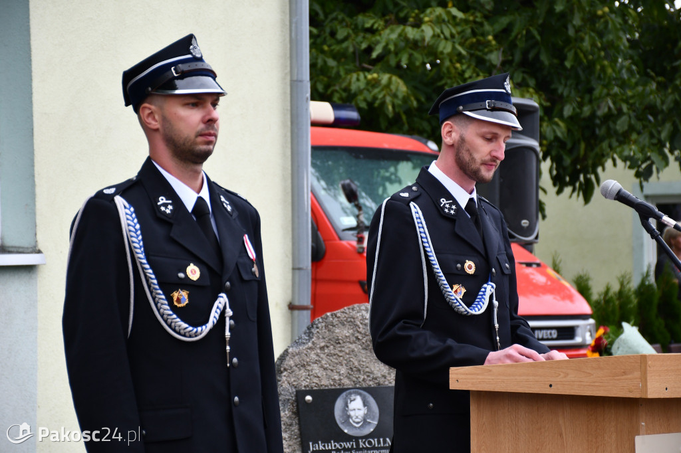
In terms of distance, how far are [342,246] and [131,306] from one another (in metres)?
7.99

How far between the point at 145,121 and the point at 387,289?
1.11m

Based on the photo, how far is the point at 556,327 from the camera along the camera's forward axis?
13.7 meters

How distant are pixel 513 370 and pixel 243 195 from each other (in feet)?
19.7

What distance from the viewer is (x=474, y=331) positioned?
6289mm

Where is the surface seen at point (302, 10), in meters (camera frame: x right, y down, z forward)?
(-0.24, -1.33, 11.56)

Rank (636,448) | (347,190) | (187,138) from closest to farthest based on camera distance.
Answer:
(636,448) → (187,138) → (347,190)

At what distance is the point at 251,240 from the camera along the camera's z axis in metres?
5.98

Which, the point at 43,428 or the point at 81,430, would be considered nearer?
the point at 81,430

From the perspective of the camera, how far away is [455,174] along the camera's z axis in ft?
21.7

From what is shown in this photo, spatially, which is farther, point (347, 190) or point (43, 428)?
point (347, 190)

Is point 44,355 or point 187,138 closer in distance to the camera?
point 187,138

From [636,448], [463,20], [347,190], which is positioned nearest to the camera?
[636,448]

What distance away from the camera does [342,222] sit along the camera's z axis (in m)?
13.5

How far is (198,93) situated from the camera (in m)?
5.47

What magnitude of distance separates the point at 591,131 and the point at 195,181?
15.3m

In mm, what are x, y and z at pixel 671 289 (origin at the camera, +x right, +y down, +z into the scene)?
(3561, 676, 20234)

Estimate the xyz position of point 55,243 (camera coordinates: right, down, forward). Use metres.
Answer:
(-1.46, 0.09, 9.66)

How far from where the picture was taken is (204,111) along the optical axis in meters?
5.50

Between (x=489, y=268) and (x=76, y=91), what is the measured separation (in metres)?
4.01

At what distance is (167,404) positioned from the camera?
515cm

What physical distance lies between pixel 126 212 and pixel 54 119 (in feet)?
14.9

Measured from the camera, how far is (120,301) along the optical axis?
5.16 m
